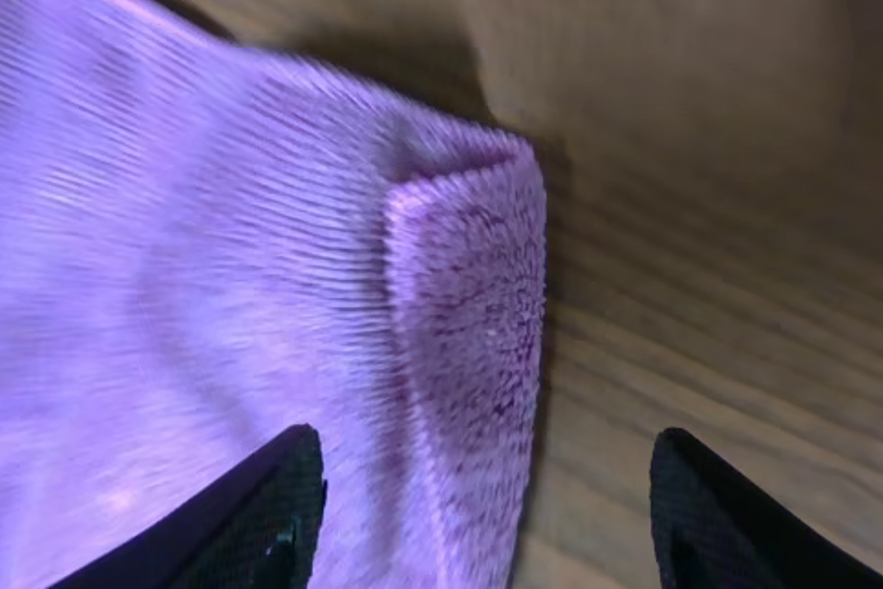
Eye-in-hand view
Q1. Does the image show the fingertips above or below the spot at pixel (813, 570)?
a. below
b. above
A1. b.

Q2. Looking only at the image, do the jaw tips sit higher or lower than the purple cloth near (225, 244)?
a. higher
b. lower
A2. b.

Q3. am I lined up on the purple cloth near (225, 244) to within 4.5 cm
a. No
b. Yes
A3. a.

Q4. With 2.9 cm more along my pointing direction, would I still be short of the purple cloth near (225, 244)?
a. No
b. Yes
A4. b.

